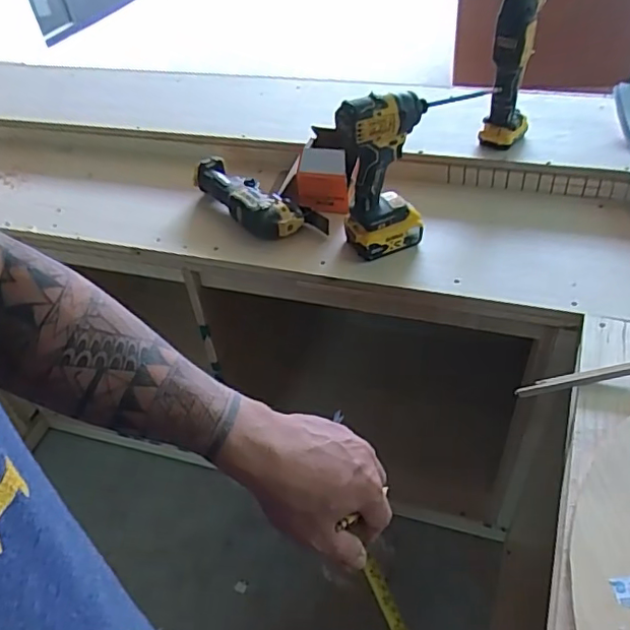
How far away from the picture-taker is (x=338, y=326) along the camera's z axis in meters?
1.65

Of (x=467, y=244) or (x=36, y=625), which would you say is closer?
(x=36, y=625)

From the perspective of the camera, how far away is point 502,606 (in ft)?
4.00

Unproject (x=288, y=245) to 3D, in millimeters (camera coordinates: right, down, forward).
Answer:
(-46, -118, 986)

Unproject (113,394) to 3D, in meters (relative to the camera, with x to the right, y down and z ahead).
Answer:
(-0.137, 0.054, 0.395)

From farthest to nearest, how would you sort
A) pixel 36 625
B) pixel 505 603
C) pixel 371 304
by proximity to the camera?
pixel 505 603 → pixel 371 304 → pixel 36 625

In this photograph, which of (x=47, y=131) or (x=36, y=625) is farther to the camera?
(x=47, y=131)

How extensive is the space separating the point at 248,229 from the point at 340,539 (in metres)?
0.67

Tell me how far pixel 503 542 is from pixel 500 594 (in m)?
0.11

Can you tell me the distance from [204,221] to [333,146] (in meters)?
0.26

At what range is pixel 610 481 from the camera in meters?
0.62

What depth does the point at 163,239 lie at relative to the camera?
39.76 inches

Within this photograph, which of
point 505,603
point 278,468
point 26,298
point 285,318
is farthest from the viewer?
point 285,318

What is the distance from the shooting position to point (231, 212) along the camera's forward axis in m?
1.03

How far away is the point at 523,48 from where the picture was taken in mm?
947

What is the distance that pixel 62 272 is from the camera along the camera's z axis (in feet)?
1.27

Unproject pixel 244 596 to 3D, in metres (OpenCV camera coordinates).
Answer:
(-0.159, 0.637, 1.311)

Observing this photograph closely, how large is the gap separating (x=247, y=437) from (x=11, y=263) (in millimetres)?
191

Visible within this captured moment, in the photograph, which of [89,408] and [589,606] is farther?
[589,606]

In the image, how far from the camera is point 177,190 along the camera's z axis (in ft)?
3.78

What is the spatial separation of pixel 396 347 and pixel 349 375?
0.16 meters

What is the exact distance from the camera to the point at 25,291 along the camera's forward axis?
365mm

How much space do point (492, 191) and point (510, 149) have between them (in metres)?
0.08
